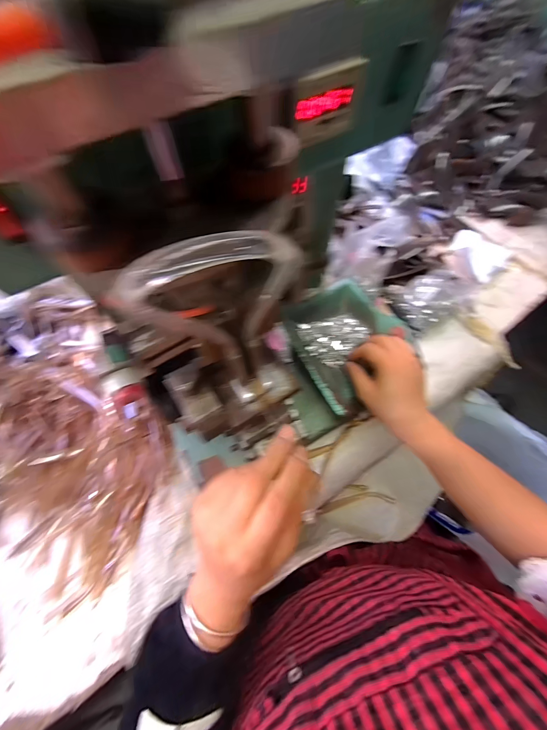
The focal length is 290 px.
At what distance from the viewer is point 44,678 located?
1.127ft

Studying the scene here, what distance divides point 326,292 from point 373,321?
9.5 centimetres

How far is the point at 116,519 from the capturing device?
15.56 inches

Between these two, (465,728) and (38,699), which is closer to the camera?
(465,728)

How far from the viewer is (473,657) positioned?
0.643 ft

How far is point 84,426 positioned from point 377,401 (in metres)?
0.438

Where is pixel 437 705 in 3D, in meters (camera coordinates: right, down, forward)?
(0.103, 0.213, 0.181)

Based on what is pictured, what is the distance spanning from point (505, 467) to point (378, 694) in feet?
2.314

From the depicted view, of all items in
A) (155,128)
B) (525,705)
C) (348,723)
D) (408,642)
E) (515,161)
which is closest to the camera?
(155,128)

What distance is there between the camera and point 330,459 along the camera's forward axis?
0.433 meters

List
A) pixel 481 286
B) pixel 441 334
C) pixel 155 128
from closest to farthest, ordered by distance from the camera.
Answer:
pixel 155 128, pixel 441 334, pixel 481 286

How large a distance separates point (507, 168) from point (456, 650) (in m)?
1.144

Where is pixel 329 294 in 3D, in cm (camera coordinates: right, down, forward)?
(9.6, -12.1, 49.8)

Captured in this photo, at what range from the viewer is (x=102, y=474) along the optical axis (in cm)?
42.4

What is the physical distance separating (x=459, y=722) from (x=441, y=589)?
4.04 inches

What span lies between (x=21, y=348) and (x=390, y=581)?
62.5cm

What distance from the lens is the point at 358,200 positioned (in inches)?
26.35

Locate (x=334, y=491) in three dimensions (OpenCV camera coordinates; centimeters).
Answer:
(9.3, 19.4, 44.5)

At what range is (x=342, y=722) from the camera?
7.48 inches

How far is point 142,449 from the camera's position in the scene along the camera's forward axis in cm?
43.1

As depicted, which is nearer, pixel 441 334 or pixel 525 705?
pixel 525 705

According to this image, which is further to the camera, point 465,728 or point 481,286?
point 481,286

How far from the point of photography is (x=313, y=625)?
27.9 cm
